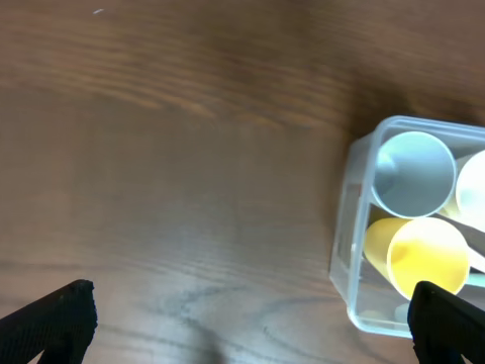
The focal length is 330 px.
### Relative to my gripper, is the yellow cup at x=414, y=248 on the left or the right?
Right

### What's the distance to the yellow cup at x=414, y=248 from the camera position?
12.6 inches

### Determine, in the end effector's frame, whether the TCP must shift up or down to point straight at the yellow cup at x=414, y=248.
Down

